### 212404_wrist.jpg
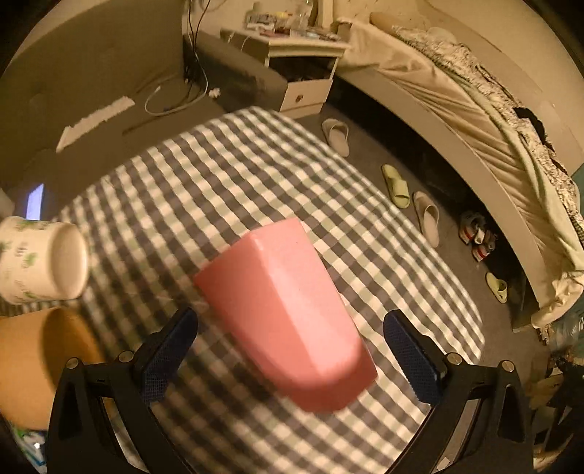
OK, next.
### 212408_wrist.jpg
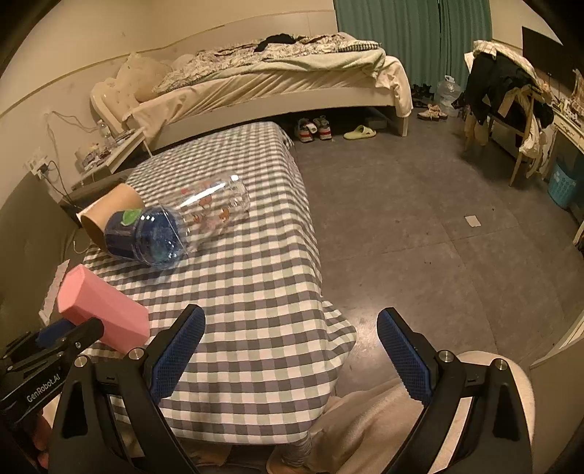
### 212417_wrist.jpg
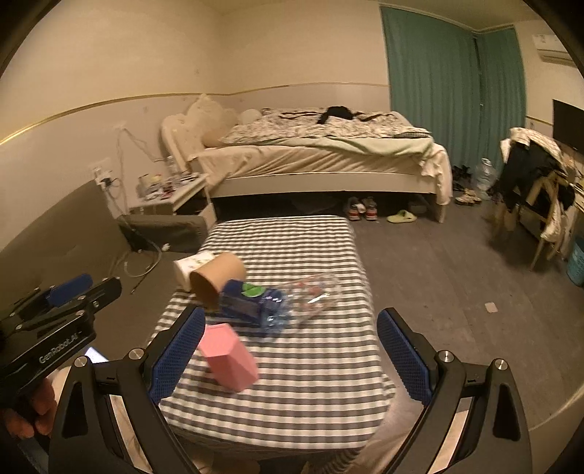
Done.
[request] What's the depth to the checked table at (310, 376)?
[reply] Approximately 28.0 cm.
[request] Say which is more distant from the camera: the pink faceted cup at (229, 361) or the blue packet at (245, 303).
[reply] The more distant is the blue packet.
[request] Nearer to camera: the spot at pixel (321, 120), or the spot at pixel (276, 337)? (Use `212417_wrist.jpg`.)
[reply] The spot at pixel (276, 337) is closer to the camera.
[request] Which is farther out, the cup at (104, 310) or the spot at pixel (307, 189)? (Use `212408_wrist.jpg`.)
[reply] I think the spot at pixel (307, 189).
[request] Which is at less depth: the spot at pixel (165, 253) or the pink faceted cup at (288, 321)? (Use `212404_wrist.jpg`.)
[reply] The pink faceted cup at (288, 321), it seems.
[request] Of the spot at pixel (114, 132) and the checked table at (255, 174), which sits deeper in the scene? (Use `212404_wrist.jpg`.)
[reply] The spot at pixel (114, 132), it's more distant.
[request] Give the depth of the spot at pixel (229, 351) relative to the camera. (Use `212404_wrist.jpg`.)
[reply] The spot at pixel (229, 351) sits about 12.8 cm away.
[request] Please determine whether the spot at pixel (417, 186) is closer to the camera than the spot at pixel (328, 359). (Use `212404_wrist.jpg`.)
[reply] no
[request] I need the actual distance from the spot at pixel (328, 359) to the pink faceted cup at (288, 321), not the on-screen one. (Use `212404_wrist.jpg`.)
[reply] It's about 2.6 cm.
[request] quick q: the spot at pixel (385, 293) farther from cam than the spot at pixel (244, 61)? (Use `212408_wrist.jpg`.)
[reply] no
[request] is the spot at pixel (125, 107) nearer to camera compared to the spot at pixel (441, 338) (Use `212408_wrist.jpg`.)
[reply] no
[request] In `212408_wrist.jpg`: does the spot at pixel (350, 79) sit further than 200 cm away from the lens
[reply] no
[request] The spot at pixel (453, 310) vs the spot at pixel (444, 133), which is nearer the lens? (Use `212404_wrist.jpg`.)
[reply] Pretty sure it's the spot at pixel (453, 310).
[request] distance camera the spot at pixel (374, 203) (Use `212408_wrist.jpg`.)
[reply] About 98.9 cm from the camera.
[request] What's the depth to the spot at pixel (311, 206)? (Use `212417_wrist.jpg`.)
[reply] I'd estimate 182.2 cm.
